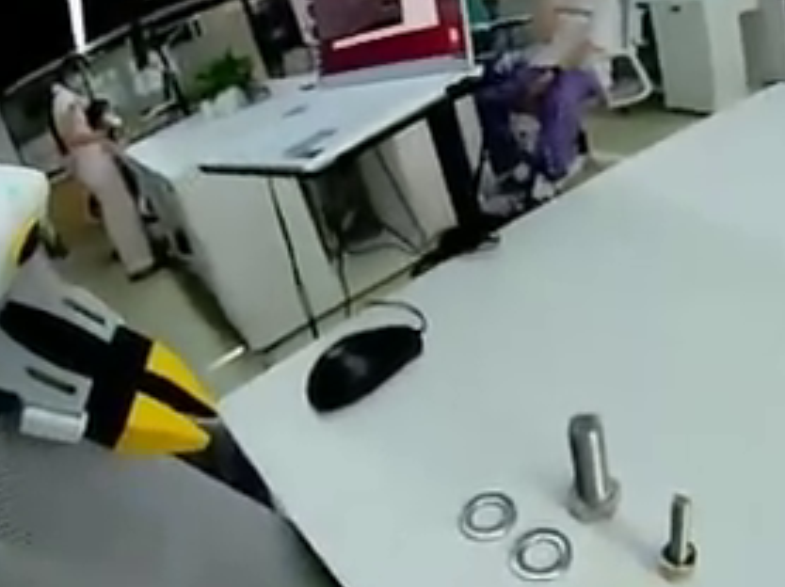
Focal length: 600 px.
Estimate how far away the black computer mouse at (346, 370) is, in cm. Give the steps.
Real size ≈ 11.1 cm
Opposite edges: (305, 391), (421, 333)
Size in the image = √((421 - 305)² + (391 - 333)²) = 130 px
Depth = focal length × real size / size in the image = 600 × 11.1 / 130 = 51.2 cm
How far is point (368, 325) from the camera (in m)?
0.587
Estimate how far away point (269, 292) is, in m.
1.983
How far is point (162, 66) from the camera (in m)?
3.582
